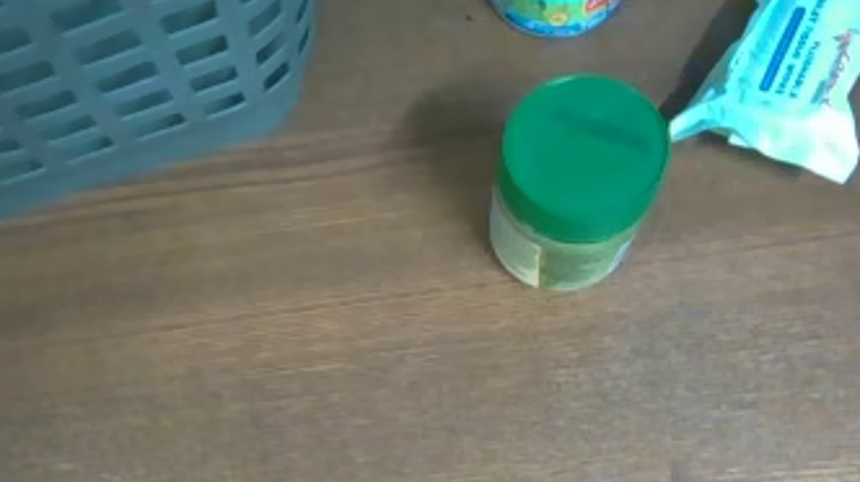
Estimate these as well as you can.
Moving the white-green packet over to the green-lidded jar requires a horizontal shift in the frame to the left.
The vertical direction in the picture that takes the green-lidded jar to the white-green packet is up.
